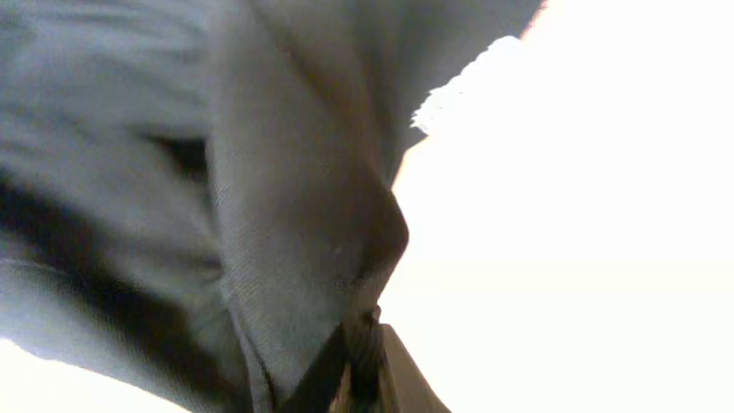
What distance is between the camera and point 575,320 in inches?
10.49

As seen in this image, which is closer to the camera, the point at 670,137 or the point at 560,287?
the point at 670,137

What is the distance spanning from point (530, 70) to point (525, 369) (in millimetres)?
220

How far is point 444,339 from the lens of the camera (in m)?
0.277

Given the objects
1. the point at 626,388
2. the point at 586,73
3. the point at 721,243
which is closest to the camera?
the point at 586,73

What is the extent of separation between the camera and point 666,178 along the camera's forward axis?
0.225 m

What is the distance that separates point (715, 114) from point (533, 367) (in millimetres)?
204

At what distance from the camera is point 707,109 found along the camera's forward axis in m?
0.210

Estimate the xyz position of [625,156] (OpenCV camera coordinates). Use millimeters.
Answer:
(157, -29, 221)

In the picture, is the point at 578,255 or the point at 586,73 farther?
the point at 578,255

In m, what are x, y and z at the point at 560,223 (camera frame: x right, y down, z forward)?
(0.127, 0.012, 0.239)

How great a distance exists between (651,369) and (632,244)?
0.115 metres

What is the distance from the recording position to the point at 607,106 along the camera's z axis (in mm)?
211

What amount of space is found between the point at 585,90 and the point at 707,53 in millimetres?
63

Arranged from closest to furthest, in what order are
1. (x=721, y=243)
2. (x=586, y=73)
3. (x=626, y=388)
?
(x=586, y=73) < (x=721, y=243) < (x=626, y=388)

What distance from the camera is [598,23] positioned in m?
0.195

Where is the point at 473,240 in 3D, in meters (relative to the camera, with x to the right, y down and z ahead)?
(0.073, 0.024, 0.247)

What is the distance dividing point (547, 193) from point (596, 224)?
0.040 m

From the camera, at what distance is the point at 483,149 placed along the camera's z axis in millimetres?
223

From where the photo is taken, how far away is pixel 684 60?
0.658 feet

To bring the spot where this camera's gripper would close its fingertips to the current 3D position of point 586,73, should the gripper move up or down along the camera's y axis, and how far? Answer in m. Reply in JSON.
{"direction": "up", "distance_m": 0.108}

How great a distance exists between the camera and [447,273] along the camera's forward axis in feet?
0.840

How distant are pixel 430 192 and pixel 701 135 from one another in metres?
0.160

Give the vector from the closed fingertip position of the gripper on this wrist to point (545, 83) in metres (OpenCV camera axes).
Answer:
(0.102, -0.103, 0.113)

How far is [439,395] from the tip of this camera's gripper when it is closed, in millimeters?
243

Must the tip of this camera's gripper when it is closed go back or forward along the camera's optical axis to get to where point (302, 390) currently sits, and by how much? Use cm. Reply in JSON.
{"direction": "back", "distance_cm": 3.5}

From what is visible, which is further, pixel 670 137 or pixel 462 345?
pixel 462 345
